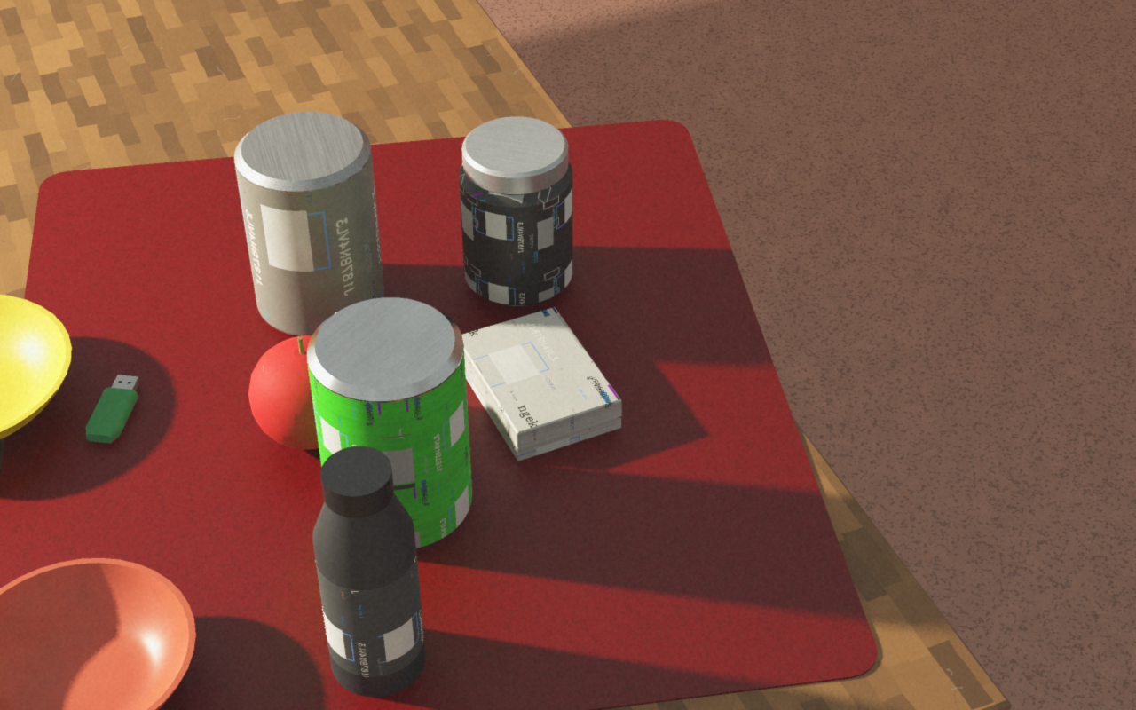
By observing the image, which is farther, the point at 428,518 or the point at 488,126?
the point at 488,126

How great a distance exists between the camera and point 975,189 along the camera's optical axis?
2.40 metres

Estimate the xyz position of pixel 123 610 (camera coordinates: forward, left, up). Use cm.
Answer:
(81.3, 21.1, -12.1)

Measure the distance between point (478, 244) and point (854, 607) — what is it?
30.1 cm

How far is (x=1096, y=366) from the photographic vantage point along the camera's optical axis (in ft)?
6.97

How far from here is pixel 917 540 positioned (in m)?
1.91

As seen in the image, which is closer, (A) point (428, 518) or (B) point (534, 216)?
(A) point (428, 518)

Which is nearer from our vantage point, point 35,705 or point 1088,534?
point 35,705

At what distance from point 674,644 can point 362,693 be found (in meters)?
0.15

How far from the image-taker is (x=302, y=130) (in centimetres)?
94.1

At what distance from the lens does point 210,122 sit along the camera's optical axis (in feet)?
3.76

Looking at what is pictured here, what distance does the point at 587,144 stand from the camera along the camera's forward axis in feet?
3.69

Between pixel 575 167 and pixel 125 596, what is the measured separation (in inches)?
17.01

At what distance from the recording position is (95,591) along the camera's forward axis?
2.673 feet

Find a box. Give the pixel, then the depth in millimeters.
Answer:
(539, 383), 917 millimeters

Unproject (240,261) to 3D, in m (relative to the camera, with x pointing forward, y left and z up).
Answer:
(1.031, 0.197, 0.056)

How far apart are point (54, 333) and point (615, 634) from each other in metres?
0.36

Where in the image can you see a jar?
[516,210]

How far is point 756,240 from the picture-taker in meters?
2.32
